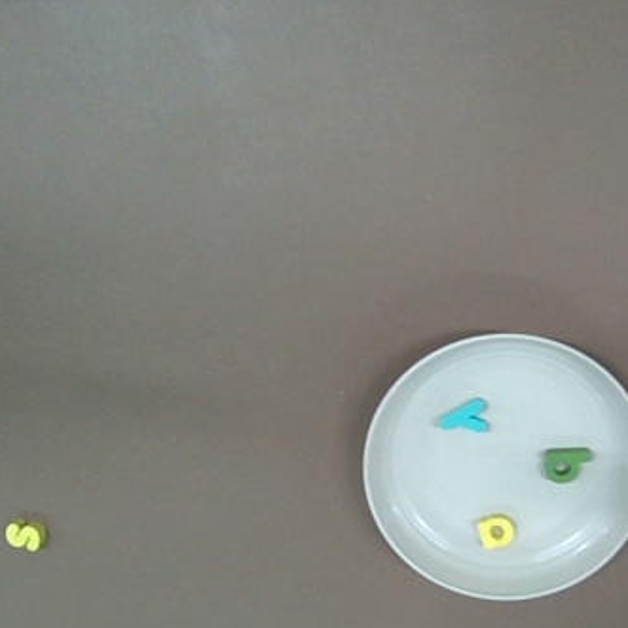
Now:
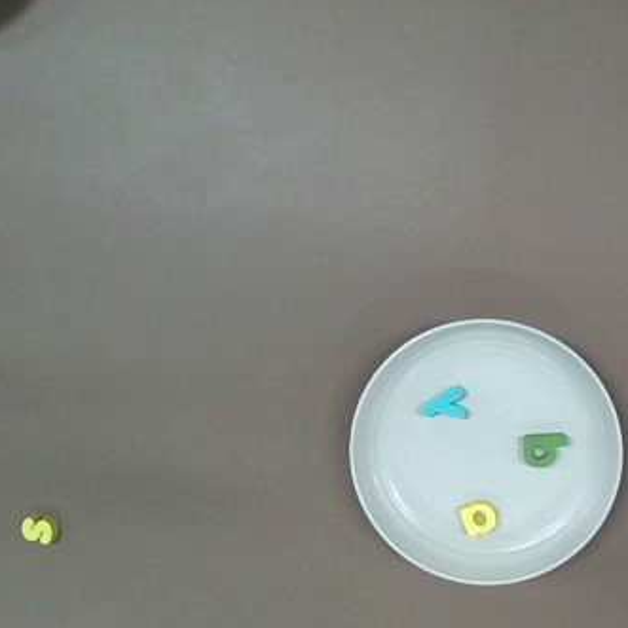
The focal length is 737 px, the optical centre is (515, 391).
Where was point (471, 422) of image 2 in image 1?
[491, 435]
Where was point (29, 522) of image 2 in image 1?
[14, 528]
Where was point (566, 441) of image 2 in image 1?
[590, 456]
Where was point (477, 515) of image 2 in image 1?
[494, 528]
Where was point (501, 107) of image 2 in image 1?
[536, 96]
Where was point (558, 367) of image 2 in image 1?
[586, 382]
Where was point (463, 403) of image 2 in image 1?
[484, 416]
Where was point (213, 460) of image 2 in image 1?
[213, 467]
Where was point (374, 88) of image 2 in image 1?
[393, 68]
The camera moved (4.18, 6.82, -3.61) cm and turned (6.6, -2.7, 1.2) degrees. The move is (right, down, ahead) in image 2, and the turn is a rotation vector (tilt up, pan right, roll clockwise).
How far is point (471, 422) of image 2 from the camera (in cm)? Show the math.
In image 1: (491, 435)
Lens distortion: small
Without the rotation = (491, 435) rotated by (-6.6, 2.7, -1.2) degrees = (528, 521)
Shift in y = 521 - 422 = 99 px
Pixels from centre = 521 - 391 = 130 px
Depth = (focal length · move down - pixels from centre · move ahead) / shift = (737 · 6.82 - 130 · (-3.61)) / 99 = (5026.34 - (-469.3)) / 99 = 5495.64 / 99 = 55.5 cm
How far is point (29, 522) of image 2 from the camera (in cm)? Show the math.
In image 1: (14, 528)
Lens distortion: small
Without the rotation = (14, 528) rotated by (-6.6, 2.7, -1.2) degrees = (54, 623)
Shift in y = 623 - 522 = 101 px
Pixels from centre = 623 - 391 = 232 px
Depth = (focal length · move down - pixels from centre · move ahead) / shift = (737 · 6.82 - 232 · (-3.61)) / 101 = (5026.34 - (-837.52)) / 101 = 5863.86 / 101 = 58.1 cm
